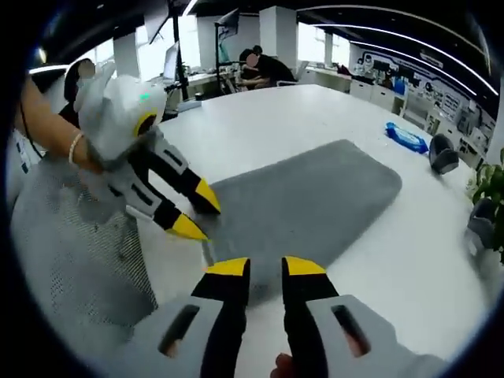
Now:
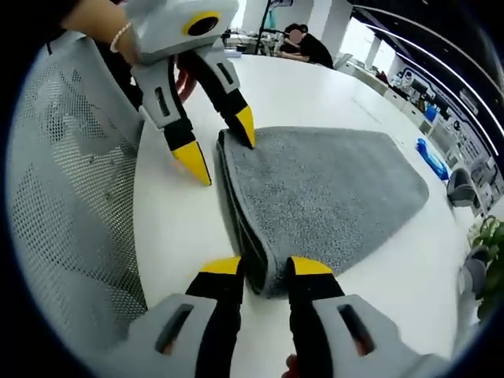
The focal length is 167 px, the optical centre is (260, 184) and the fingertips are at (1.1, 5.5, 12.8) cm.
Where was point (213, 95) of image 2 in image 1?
[169, 180]
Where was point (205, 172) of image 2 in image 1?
[200, 233]
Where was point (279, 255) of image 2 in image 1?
[258, 279]
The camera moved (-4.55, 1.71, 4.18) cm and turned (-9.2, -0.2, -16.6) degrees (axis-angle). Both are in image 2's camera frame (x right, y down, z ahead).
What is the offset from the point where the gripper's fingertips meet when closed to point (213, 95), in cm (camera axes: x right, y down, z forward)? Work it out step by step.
In image 1: (169, 180)
Lens distortion: too large to triangulate
Depth by eye ≈ 15.3 cm
Right of the camera ≈ -5.0 cm
Down from the camera ≈ -9.4 cm
Offset = (right, down, depth) − fingertips = (-5.0, -9.4, 15.3) − (1.1, 5.5, 12.8) = (-6.1, -14.9, 2.5) cm
Between the fingers? no
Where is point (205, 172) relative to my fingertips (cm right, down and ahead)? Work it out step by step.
In image 1: (200, 233)
Lens distortion: too large to triangulate
Depth by eye ≈ 15.1 cm
Right of the camera ≈ -5.2 cm
Down from the camera ≈ -1.1 cm
Offset = (right, down, depth) − fingertips = (-5.2, -1.1, 15.1) − (1.1, 5.5, 12.8) = (-6.3, -6.6, 2.3) cm
Between the fingers? no
